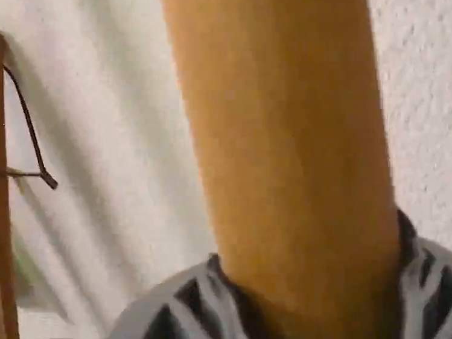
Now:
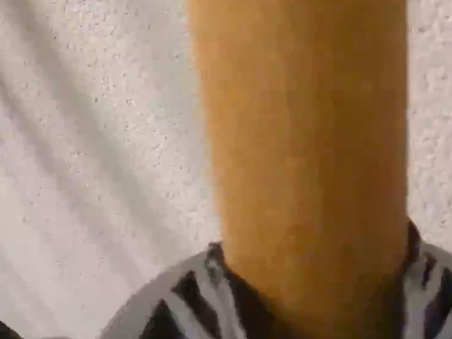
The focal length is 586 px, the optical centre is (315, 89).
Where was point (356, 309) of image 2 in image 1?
on the gripper
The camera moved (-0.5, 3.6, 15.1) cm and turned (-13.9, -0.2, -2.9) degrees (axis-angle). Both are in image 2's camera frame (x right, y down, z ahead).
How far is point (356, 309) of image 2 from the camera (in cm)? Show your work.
Match in image 1: it moves with the camera, so can't triangulate
Depth by eye ~ 10.3 cm
